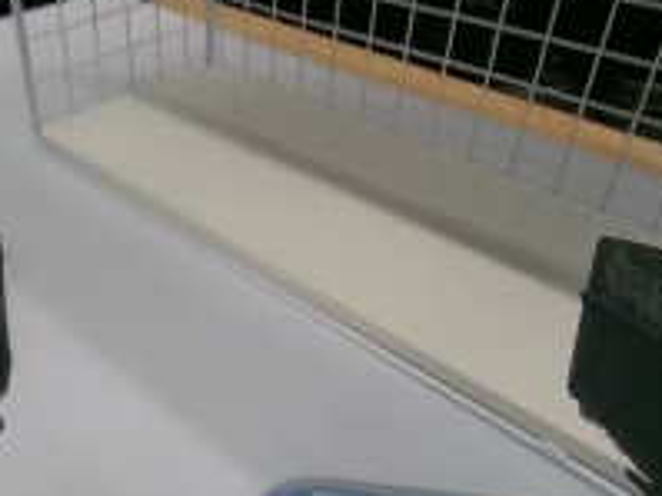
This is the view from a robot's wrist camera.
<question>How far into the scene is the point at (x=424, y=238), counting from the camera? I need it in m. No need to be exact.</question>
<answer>about 0.37 m</answer>
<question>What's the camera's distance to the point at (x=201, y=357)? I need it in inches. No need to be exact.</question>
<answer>about 12 in</answer>
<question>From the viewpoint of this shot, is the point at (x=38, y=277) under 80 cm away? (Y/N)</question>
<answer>Y</answer>
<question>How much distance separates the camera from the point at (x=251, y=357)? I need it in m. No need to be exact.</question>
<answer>about 0.31 m</answer>
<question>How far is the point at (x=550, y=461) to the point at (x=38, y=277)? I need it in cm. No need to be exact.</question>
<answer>about 24 cm</answer>
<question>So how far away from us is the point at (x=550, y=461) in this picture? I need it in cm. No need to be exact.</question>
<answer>about 28 cm</answer>
